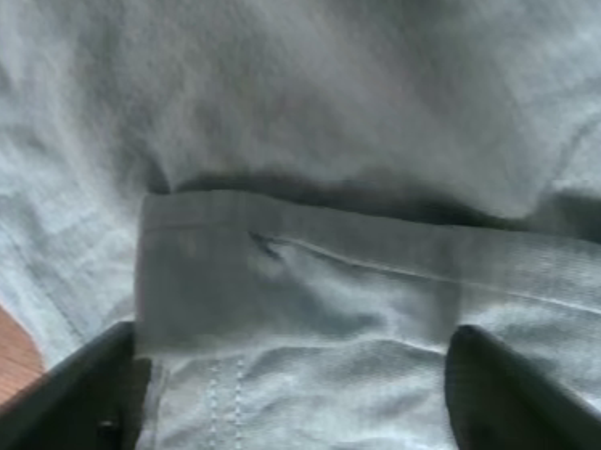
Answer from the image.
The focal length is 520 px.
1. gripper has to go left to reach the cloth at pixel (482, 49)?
No.
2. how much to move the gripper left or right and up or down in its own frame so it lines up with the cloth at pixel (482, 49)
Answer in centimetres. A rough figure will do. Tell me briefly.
The gripper should go 3 centimetres right and 5 centimetres up.
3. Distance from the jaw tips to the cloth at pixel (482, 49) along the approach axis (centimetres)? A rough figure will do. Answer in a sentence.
In the pointing direction, the distance still to close between the jaws and the cloth at pixel (482, 49) is 2 centimetres.
